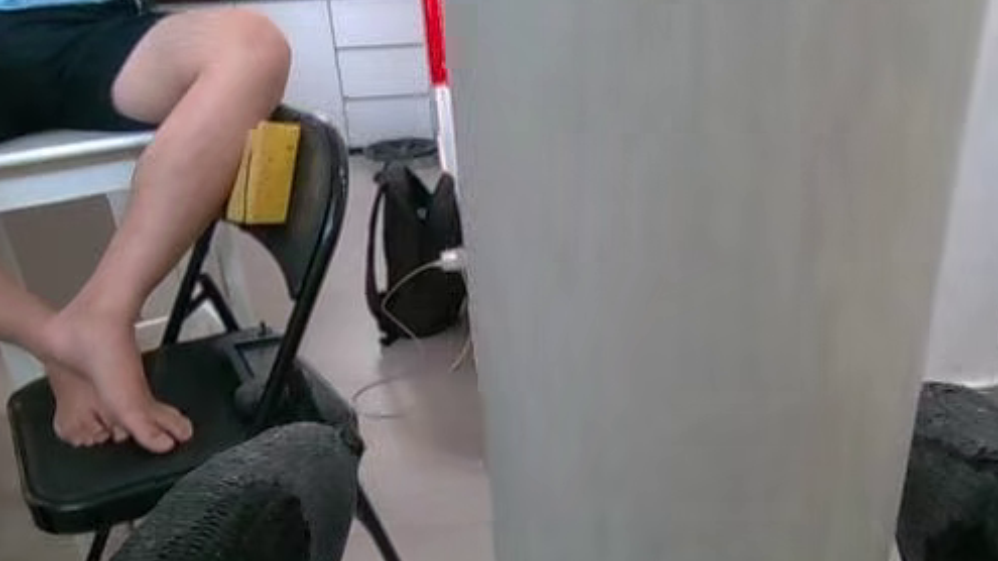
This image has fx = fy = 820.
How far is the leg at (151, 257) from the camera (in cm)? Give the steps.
True size ≈ 47.2 cm
Edges: (111, 409), (218, 13)
Size in the image = √((218 - 111)² + (409 - 13)²) = 410 px
Distance = focal length · true size / size in the image = 820 · 47.2 / 410 = 94.4 cm
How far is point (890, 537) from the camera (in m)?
0.070
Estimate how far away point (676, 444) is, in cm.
6.1
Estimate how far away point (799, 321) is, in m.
0.056
